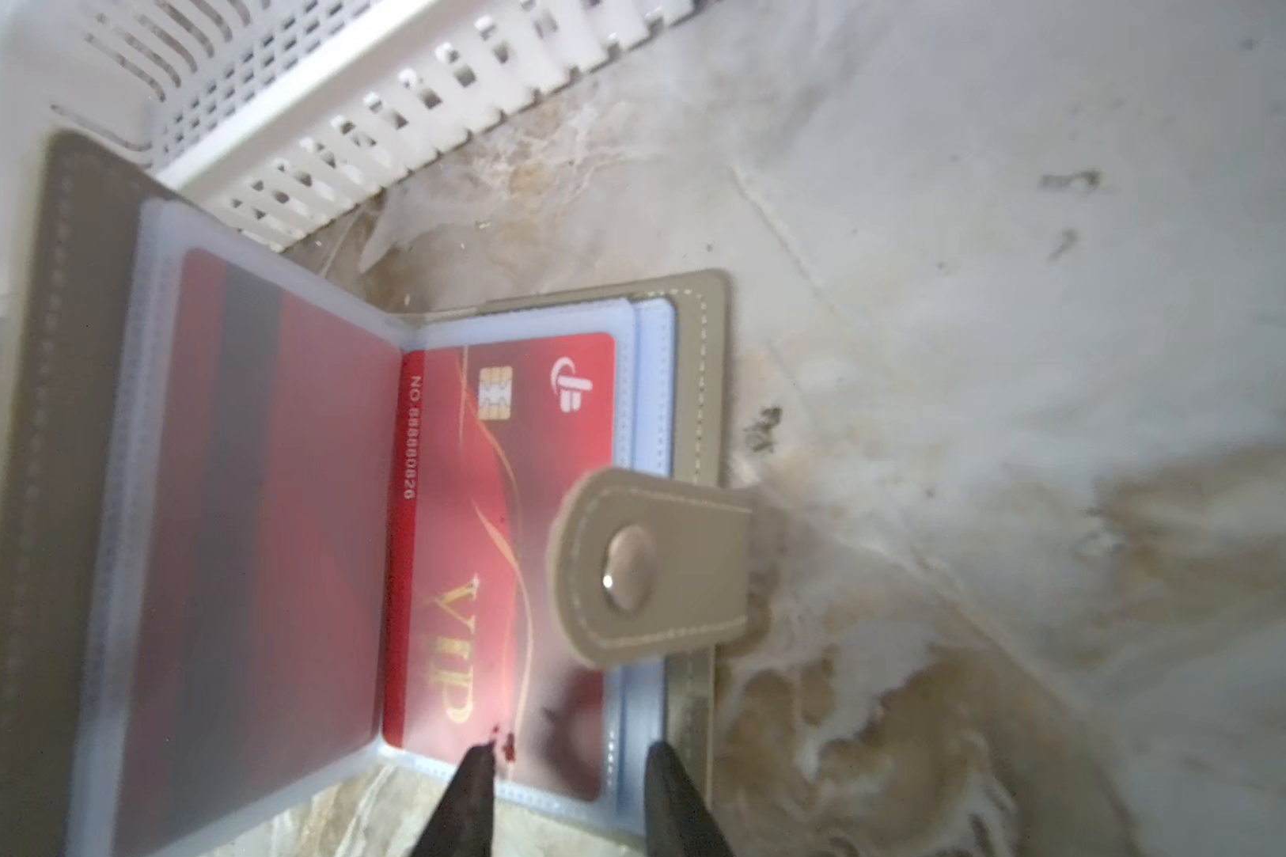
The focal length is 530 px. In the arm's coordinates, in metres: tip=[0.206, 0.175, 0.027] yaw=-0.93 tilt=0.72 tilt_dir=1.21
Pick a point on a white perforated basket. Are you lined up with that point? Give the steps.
White perforated basket: pixel (396, 106)
Where the gripper would land, going straight down: (588, 762)
Gap right in the image: about -0.035 m
Gap up in the image: about 0.125 m
Image right, in the arm's axes = (cos(yaw), sin(yaw)) = (cos(-0.93), sin(-0.93)) = (0.598, -0.802)
Image up, in the arm's axes = (-sin(yaw), cos(yaw)) = (0.802, 0.598)
Move = gap right * image right + gap up * image up = -0.035 * (0.598, -0.802) + 0.125 * (0.802, 0.598) = (0.079, 0.103) m
Goal = tip + move = (0.206, 0.175) + (0.079, 0.103) = (0.285, 0.278) m
Length of the move = sqrt(0.079^2 + 0.103^2) = 0.130 m
Lined up (within 0.02 m)? 0.130 >= 0.02, so no
